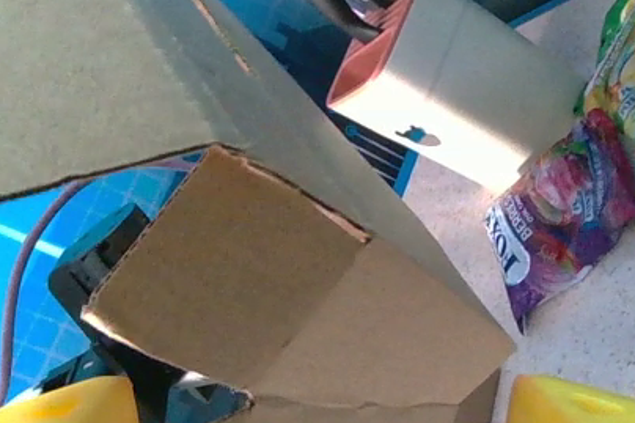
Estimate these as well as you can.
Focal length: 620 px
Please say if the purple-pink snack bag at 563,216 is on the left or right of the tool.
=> I'd say right.
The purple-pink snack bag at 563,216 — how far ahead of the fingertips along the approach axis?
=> That'd be 36.3 cm.
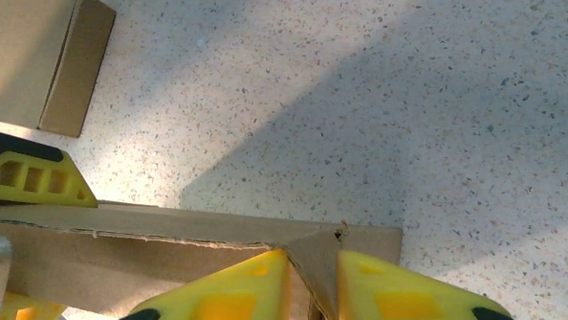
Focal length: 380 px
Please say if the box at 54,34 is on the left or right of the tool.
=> I'd say left.
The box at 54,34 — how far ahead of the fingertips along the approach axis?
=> That'd be 30.2 cm.
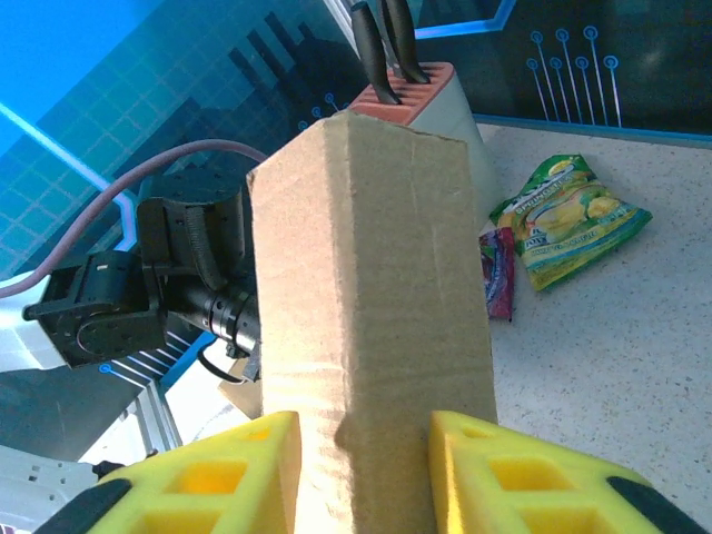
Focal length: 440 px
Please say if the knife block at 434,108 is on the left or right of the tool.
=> I'd say right.
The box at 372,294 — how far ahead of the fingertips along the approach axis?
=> That'd be 1.3 cm.
